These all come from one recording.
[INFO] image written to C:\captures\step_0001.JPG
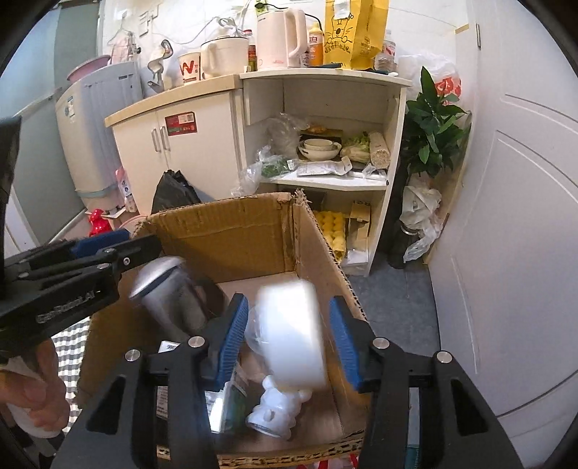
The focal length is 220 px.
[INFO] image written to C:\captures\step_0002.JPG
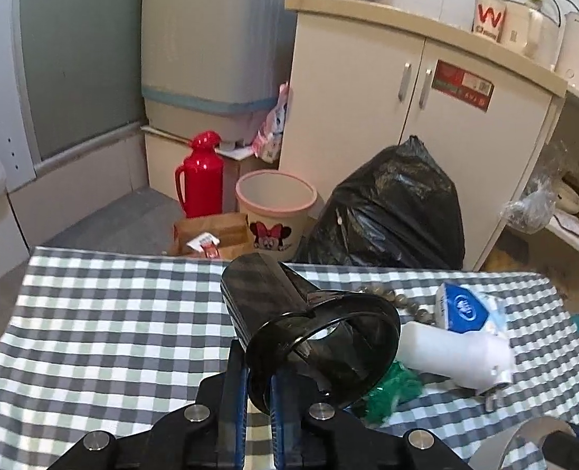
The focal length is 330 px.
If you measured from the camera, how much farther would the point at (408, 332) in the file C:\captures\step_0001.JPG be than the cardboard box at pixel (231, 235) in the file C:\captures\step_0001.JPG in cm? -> The point at (408, 332) in the file C:\captures\step_0001.JPG sits 44.5 centimeters further back.
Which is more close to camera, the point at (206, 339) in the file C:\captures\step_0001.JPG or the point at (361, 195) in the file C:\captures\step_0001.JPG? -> Closer: the point at (206, 339) in the file C:\captures\step_0001.JPG
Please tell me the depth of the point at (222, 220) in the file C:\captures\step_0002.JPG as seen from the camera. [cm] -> 76.7 centimeters from the camera.
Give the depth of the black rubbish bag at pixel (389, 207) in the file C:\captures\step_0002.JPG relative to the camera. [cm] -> It's roughly 75.6 centimeters from the lens.
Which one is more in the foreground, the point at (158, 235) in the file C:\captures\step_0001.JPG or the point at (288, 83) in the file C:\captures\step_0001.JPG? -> That's the point at (158, 235) in the file C:\captures\step_0001.JPG.
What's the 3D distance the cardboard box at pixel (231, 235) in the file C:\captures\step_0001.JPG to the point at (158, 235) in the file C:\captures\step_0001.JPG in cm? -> The distance is about 10.9 centimeters.
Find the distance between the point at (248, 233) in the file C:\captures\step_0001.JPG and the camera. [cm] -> Somewhere near 30.9 centimeters.
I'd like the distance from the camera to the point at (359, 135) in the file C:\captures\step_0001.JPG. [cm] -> About 87.9 centimeters from the camera.
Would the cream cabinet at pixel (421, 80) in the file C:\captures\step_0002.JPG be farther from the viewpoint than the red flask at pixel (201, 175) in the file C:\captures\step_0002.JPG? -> nope
